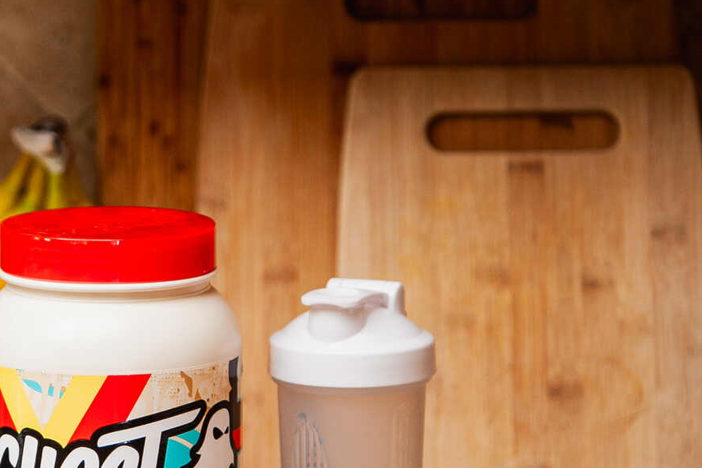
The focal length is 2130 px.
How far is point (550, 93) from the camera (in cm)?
143.2
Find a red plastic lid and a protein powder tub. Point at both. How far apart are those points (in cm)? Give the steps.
Red plastic lid: at (106, 246), depth ≈ 113.1 cm
Protein powder tub: at (109, 449), depth ≈ 114.4 cm
Offset in the image plane ≈ 10.8 cm
Depth offset = 114.4 − 113.1 = 1.3 cm
Straight-line distance = √(offset in the image plane² + depth offset²) = √(10.8² + 1.3²) = 10.9 cm
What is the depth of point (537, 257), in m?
1.422
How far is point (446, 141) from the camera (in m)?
1.460
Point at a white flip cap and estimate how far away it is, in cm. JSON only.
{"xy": [352, 339], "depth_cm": 119.1}
